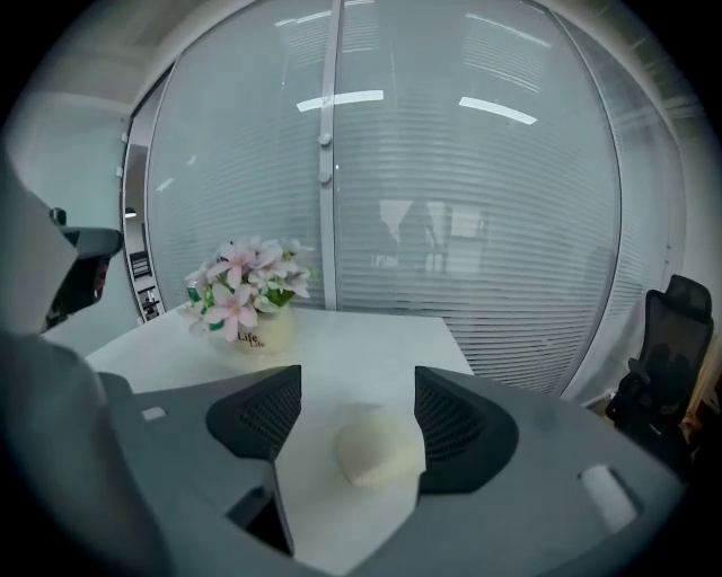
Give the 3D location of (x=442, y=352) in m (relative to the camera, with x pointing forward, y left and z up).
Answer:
(0.269, -0.143, -0.116)

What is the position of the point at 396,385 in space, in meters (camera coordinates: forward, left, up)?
(0.207, -0.048, -0.135)

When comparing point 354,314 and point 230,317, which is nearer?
point 230,317

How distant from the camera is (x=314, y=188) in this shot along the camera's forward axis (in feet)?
1.29

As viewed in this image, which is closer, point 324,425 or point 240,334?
point 324,425

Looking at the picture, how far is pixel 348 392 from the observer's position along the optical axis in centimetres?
19.7

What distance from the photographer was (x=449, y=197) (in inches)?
13.53

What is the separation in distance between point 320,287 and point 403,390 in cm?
33.7

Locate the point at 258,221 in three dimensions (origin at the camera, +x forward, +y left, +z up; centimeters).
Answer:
(44.4, 30.2, 19.2)

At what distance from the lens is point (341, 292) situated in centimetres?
45.7

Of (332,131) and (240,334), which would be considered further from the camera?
(332,131)

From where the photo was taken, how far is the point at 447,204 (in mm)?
350

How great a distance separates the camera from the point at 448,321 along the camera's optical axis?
0.43 meters

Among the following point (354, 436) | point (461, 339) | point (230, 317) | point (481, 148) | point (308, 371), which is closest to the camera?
point (354, 436)

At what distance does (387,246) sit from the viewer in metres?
0.40

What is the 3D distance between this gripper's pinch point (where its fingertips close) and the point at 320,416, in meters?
0.12

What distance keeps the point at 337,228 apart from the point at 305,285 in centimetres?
19.4

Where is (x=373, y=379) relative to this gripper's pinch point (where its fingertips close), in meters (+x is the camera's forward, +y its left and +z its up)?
(0.113, -0.026, -0.077)

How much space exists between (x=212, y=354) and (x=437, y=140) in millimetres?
647

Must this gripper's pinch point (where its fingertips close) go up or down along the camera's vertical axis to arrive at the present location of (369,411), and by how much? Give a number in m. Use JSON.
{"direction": "down", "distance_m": 0.093}

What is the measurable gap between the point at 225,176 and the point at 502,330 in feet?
3.28

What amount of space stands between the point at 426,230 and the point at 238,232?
21.87 inches

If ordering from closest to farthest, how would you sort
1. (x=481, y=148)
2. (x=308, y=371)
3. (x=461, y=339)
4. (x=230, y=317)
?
(x=230, y=317), (x=308, y=371), (x=481, y=148), (x=461, y=339)

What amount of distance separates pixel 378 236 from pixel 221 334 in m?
0.42

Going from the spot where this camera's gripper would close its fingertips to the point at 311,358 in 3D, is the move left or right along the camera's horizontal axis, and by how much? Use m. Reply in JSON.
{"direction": "left", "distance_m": 0.071}

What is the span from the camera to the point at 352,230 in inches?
15.96

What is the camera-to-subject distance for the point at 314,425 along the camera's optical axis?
15.1 cm
